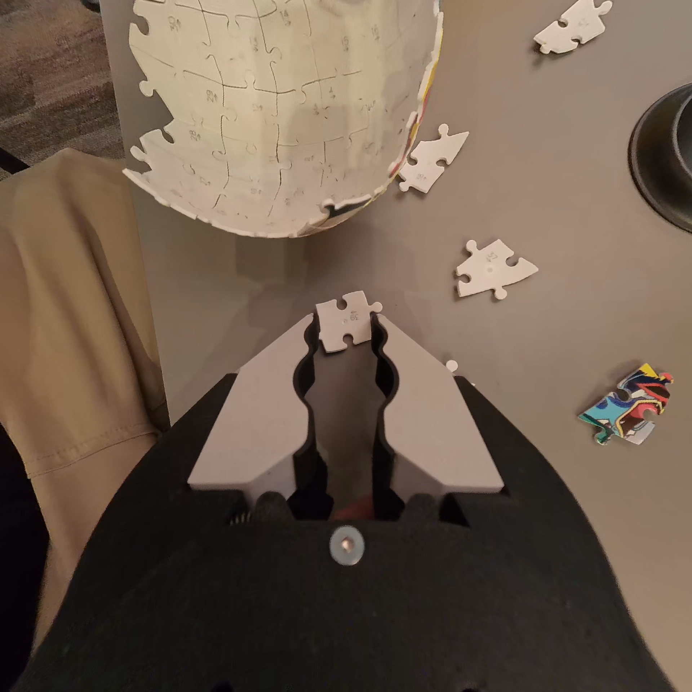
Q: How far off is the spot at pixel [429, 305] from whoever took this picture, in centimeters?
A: 15.3 cm
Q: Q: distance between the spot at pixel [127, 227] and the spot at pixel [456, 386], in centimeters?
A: 24.6 cm
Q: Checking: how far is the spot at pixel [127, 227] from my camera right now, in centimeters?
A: 20.9 cm
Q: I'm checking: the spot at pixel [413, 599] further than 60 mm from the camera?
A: no
